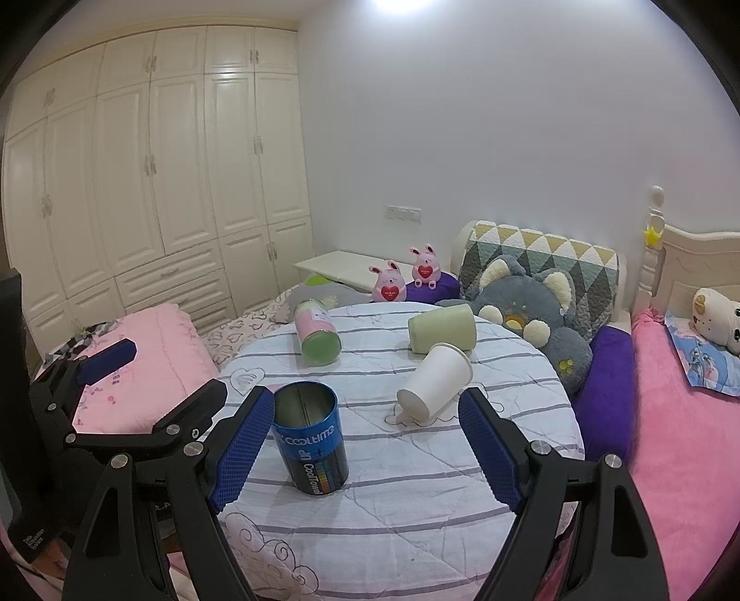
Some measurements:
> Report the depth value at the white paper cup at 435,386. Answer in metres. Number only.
0.325
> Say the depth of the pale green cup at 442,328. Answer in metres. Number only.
0.437
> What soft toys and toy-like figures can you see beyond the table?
There is a big grey plush toy, two pink rabbit-like figures with red hearts, and a white plush toy on the pink bed.
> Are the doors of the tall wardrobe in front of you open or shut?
The wardrobe doors are shut.
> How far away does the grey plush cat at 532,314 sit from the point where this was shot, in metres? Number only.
0.826
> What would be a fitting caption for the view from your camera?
A gripper reaches toward a blue and black can on a cloth-covered round table in a bedroom.
